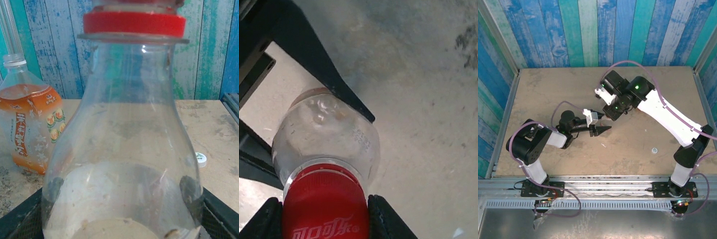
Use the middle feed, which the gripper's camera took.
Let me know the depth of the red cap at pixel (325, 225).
About 9.0 cm.

